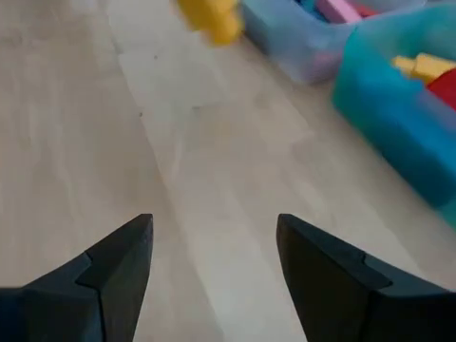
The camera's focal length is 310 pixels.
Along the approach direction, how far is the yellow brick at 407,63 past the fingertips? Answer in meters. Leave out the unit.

0.208

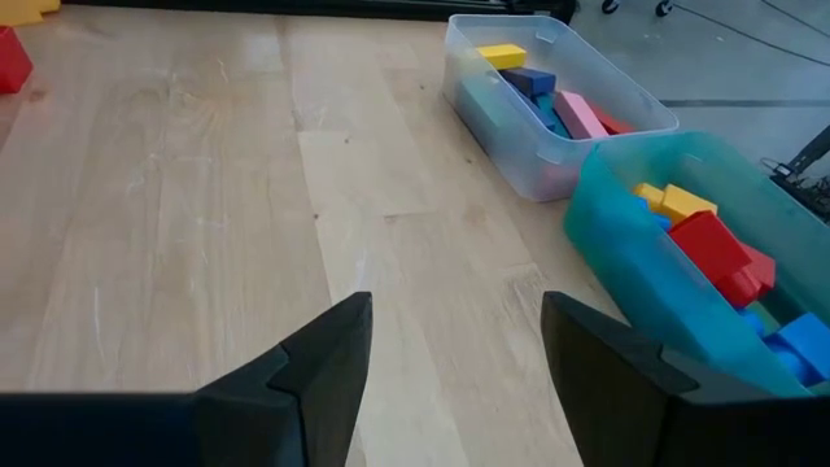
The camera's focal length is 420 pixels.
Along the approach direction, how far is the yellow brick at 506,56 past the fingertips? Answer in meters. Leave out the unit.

0.331

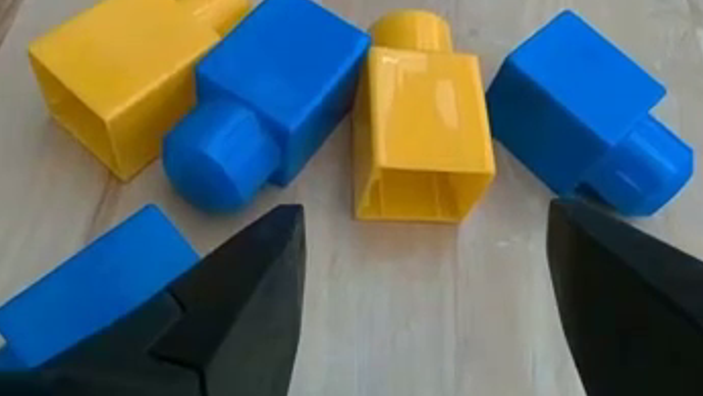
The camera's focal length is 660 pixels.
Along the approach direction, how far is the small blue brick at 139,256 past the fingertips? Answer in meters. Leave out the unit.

0.022

